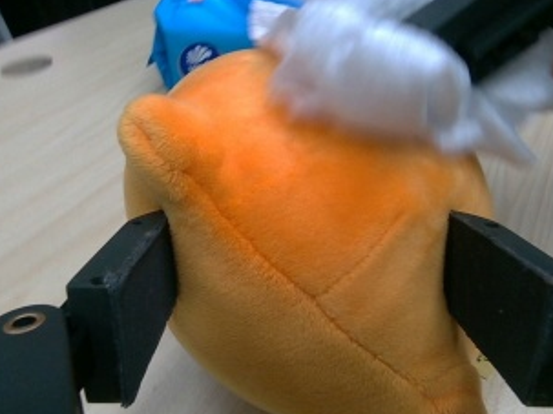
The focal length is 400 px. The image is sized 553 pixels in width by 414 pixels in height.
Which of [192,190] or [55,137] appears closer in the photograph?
[192,190]

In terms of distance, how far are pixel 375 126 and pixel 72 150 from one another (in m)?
0.254

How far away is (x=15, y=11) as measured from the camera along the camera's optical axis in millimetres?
1618

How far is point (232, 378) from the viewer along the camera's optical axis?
88 millimetres

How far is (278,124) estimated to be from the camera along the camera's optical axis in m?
0.096

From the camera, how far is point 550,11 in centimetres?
8.7

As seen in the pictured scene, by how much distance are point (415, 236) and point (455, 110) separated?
3.0 cm

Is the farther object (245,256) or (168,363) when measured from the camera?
(168,363)

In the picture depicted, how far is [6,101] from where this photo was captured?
1.128 ft

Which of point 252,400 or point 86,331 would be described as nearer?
point 86,331

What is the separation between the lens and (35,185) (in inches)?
9.94

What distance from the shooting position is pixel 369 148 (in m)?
0.095

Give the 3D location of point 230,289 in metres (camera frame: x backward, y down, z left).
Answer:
(-0.080, 0.017, 0.009)

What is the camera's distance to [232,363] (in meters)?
0.086

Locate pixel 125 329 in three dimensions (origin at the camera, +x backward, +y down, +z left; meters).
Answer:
(-0.066, 0.020, 0.025)

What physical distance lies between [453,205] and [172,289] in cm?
6.6

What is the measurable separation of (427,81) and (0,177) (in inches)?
11.03

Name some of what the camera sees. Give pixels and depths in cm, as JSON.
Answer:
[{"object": "soft plush", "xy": [316, 263], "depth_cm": 9.0}]
